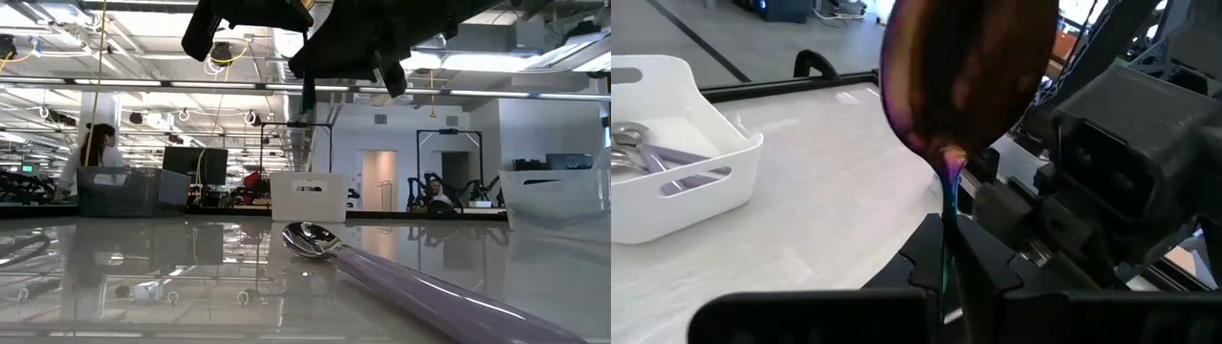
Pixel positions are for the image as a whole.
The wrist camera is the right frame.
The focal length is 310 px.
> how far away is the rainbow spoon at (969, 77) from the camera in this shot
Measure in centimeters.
10
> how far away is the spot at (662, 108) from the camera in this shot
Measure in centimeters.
42
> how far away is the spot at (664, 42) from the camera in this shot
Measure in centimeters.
200
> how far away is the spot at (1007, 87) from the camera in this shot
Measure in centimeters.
10
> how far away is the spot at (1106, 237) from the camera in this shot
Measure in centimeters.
14
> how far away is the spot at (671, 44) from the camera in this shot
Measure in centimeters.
202
